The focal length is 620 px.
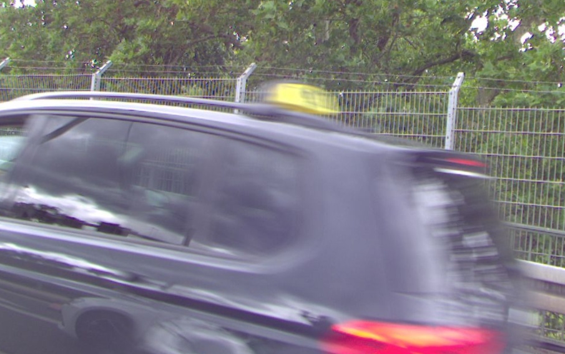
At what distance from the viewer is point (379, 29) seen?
7.52m

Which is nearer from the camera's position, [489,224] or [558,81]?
[489,224]

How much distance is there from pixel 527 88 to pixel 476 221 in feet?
17.7

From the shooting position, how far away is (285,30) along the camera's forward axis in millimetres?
7149

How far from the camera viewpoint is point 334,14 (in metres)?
7.59

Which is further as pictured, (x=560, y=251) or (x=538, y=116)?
(x=538, y=116)

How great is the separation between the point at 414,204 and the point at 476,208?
173 mm

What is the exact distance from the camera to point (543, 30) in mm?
6575

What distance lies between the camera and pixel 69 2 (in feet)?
39.8

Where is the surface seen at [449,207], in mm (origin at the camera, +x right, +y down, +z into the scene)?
(483, 82, 1753)

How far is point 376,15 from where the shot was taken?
7.38 m

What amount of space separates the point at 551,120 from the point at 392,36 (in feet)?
9.17

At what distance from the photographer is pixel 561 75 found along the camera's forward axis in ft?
22.5

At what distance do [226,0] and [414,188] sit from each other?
7704mm

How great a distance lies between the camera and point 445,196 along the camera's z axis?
5.92 ft

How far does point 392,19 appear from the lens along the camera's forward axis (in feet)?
24.8

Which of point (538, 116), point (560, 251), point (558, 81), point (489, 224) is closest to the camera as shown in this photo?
point (489, 224)

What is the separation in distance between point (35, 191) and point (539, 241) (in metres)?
2.37

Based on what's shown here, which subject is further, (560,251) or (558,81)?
(558,81)

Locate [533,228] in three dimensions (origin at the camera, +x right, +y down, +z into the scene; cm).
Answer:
(79, 15, 191)

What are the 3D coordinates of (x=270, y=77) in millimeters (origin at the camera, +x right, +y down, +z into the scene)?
(-165, -1392, 8914)

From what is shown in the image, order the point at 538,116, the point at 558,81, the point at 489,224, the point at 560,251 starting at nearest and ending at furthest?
the point at 489,224
the point at 560,251
the point at 538,116
the point at 558,81

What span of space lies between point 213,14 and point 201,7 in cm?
52
